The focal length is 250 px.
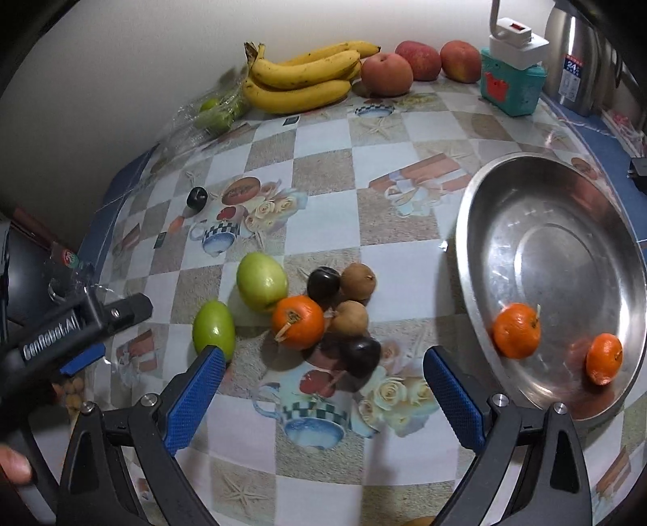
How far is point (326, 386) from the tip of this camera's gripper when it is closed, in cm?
5.5

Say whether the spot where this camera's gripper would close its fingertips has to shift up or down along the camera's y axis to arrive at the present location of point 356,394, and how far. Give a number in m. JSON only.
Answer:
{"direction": "down", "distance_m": 0.044}

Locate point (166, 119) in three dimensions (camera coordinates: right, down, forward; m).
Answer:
(-0.368, -0.376, 0.410)

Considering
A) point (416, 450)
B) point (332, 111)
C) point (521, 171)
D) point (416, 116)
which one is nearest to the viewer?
point (416, 450)

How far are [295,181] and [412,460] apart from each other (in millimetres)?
272

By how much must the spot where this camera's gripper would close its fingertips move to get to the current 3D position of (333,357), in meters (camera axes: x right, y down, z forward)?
(0.007, 0.021, 0.044)

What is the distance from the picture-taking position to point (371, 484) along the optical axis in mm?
128

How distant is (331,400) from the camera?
161 millimetres

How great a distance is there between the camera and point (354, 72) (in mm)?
276

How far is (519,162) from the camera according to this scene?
153mm

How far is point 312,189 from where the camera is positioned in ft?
0.777

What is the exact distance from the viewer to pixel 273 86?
11.12 inches

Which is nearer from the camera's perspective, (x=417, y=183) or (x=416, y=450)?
(x=416, y=450)

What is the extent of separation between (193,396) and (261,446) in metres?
0.122

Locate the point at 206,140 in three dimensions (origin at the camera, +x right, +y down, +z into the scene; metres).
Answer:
(-0.206, -0.244, 0.355)

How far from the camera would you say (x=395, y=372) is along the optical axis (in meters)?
0.158

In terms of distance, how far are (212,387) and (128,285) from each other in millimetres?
301

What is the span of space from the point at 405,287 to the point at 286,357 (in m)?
0.105

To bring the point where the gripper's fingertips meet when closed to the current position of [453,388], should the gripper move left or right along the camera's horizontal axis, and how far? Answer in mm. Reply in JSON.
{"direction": "right", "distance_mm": 48}

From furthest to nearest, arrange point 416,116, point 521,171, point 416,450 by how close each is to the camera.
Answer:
point 416,116 → point 521,171 → point 416,450

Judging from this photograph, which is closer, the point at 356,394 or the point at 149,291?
the point at 356,394

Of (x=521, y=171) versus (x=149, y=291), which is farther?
(x=149, y=291)

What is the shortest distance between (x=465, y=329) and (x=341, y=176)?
180 mm

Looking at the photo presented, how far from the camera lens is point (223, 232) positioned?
0.820 ft

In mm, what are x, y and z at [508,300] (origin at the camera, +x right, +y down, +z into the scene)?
(142, 17, 149)

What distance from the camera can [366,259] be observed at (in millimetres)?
194

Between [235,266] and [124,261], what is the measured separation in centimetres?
24.5
